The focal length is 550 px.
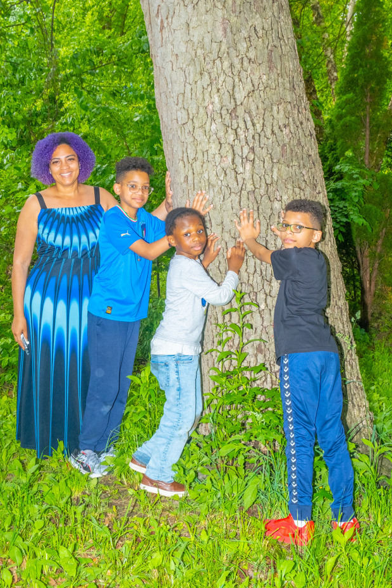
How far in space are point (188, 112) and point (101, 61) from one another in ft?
19.0

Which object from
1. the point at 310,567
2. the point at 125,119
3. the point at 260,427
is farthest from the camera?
the point at 125,119

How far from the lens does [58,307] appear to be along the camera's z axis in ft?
11.4

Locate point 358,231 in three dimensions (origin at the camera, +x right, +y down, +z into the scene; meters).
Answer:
(1.76, -0.68, 6.02)

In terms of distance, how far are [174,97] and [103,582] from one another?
8.28 ft

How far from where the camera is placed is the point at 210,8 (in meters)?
2.98

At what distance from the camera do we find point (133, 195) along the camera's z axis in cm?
323

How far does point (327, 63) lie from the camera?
34.8ft

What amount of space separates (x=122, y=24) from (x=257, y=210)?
12.8 metres

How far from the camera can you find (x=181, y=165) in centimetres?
322

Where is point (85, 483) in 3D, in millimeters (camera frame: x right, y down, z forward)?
(-637, 1089, 3181)

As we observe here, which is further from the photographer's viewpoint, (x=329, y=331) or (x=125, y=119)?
(x=125, y=119)

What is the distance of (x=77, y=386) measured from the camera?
355cm

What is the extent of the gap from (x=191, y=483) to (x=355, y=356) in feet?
4.17

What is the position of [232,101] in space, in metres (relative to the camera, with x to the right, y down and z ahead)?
(0.20, -1.06, 3.03)

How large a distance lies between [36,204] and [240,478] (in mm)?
2052

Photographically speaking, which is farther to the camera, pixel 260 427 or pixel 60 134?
pixel 60 134

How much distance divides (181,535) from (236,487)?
1.18 feet

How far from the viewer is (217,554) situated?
2537 mm

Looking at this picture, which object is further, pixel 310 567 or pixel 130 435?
pixel 130 435

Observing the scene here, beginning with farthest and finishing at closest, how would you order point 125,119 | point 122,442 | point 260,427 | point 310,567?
point 125,119 → point 122,442 → point 260,427 → point 310,567

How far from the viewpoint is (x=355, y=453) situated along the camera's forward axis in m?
3.15

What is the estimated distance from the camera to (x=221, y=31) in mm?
2988
